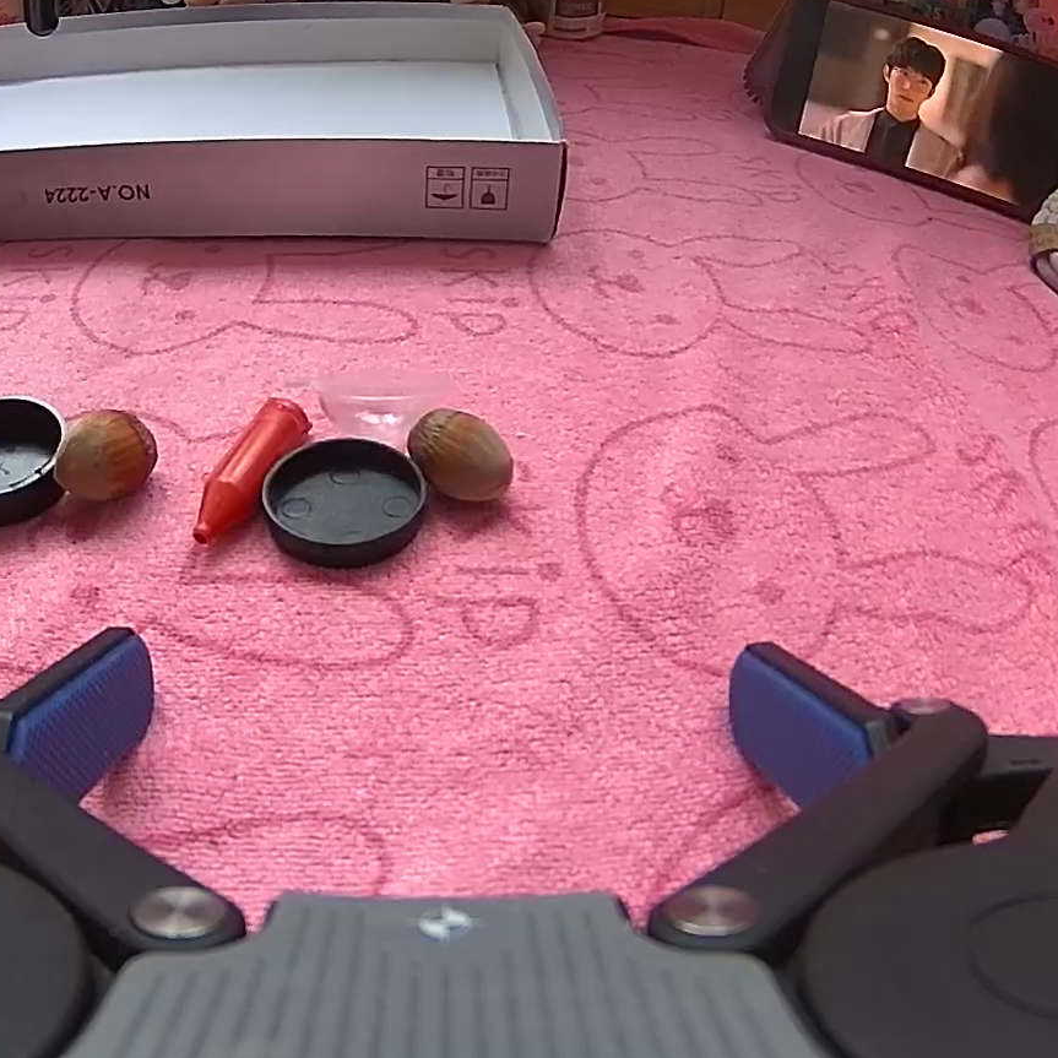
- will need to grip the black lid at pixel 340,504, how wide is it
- 34 mm.
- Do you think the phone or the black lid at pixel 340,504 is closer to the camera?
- The black lid.
